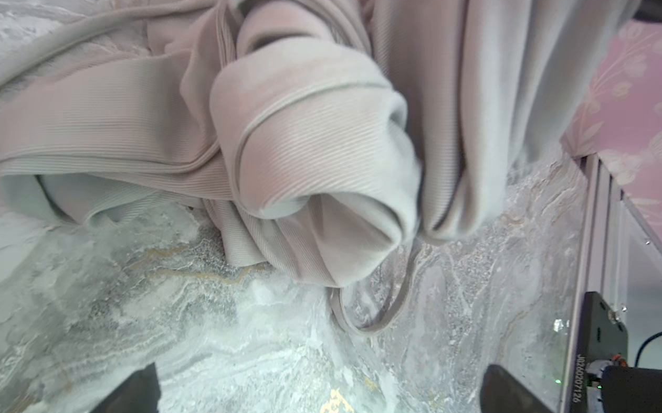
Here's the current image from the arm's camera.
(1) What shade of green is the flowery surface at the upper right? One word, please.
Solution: Pink
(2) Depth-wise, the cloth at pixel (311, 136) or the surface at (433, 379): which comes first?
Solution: It's the cloth at pixel (311, 136).
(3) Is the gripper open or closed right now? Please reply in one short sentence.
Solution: The gripper looks open, with its two dark tips spread apart at the bottom of the view.
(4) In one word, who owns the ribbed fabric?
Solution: Unknown
